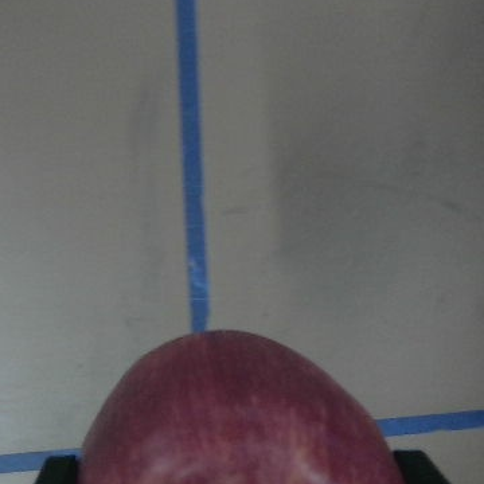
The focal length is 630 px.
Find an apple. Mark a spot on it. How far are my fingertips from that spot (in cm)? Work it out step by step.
Where the fingertips would meet: at (231, 476), depth: about 16.0 cm
Apple: at (231, 460), depth: about 12.3 cm
Ahead = object depth - fingertip depth = 12.3 - 16.0 = -3.7 cm
Right of the fingertips: about -0.3 cm
Down from the fingertips: about -1.6 cm
Total distance = sqrt(ahead^2 + right^2 + down^2) = sqrt((-3.7)^2 + (-0.3)^2 + (-1.6)^2) = 4.0 cm
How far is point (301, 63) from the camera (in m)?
0.30
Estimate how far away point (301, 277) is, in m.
0.32
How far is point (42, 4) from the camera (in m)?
0.29
